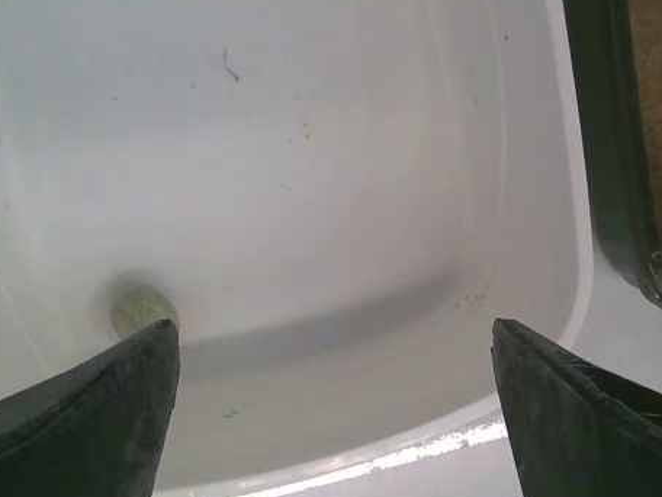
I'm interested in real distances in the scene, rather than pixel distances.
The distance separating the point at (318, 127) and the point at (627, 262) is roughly 18.7cm.
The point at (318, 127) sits 30.6cm from the camera.
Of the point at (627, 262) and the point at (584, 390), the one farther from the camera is the point at (627, 262).
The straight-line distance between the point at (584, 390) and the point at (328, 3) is 26.6cm.
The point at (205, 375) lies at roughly 29.5cm from the camera.
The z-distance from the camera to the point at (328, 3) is 30.6cm.
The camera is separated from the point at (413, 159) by 31.8cm.
